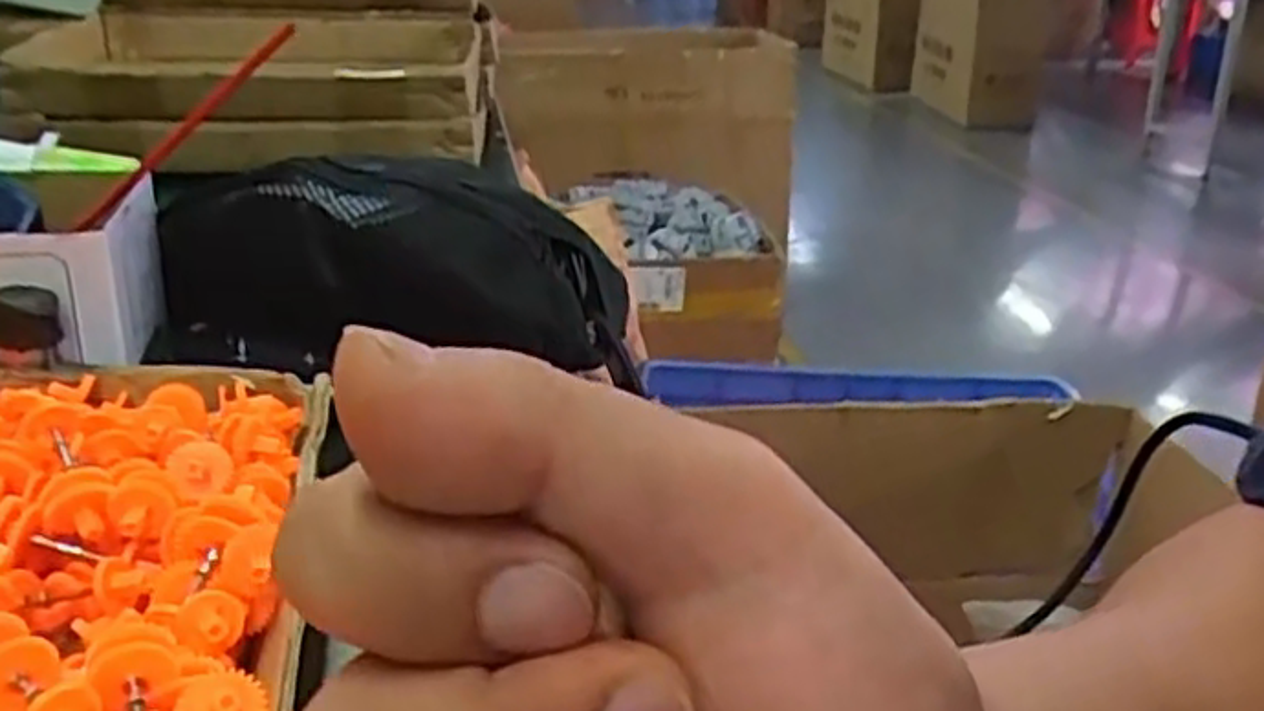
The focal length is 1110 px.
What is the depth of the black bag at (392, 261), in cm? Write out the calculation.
Endpoints: (161, 258), (626, 280)
True span ≈ 23.9 cm
Span in pixels = √((626 − 161)² + (280 − 258)²) = 466 px
Distance from the camera = focal length × true span ÷ span in pixels = 1110 × 23.9 ÷ 466 = 56.9 cm
